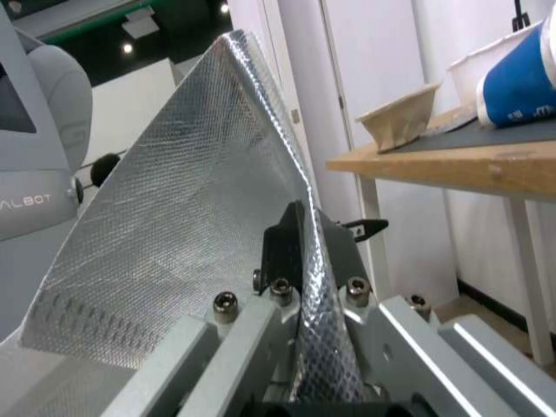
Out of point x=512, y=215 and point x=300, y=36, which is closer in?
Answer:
Point x=512, y=215.
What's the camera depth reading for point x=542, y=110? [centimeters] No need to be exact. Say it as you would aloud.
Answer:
Twenty-eight centimetres.
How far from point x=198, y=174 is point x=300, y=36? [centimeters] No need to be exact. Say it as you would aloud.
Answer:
One hundred seventeen centimetres.
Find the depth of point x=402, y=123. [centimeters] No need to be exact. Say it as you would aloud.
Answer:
Forty-nine centimetres.
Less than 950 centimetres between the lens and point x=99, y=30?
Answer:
Yes.
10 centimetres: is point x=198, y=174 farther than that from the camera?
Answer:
Yes.
